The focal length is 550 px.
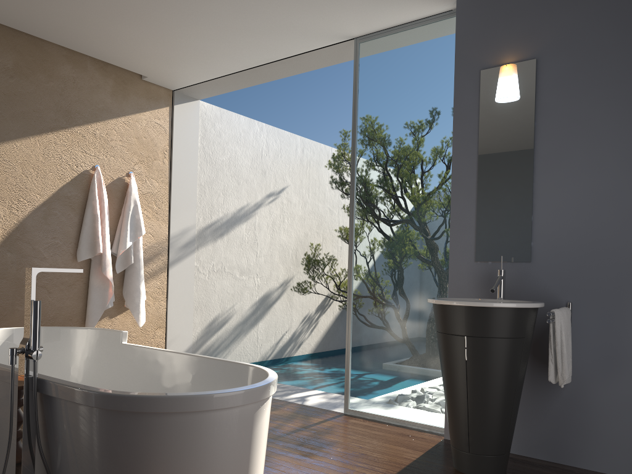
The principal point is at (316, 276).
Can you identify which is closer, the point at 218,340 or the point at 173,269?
the point at 173,269

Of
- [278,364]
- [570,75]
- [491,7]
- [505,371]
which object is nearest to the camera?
[505,371]

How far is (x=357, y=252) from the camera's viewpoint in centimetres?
432

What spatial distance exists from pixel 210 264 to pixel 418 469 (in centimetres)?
377

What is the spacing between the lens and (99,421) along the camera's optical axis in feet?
6.65

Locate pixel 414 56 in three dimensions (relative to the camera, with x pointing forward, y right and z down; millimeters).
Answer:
(4049, 730, -1633)

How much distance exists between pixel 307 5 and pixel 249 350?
4.12 metres

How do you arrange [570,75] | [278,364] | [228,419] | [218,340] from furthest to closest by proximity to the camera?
[278,364]
[218,340]
[570,75]
[228,419]

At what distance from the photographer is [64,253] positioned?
15.9 feet

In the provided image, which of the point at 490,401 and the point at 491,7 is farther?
the point at 491,7

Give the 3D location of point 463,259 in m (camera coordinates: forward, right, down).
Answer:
(3.67, 0.99, -0.11)

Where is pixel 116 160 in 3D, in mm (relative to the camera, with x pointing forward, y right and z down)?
(5228, -1912, -1109)

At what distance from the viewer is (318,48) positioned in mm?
4595

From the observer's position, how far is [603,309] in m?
3.15

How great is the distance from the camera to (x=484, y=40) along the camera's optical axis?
3.61 m

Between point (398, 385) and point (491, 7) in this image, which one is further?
point (398, 385)

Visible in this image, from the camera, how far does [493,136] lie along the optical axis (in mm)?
3553

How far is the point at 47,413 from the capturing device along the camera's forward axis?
7.33ft

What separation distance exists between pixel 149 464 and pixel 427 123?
3.03 meters

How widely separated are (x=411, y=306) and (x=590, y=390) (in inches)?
51.6

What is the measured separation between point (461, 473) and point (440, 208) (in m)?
1.80

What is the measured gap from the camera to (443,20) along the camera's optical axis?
154 inches

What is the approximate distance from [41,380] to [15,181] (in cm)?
293
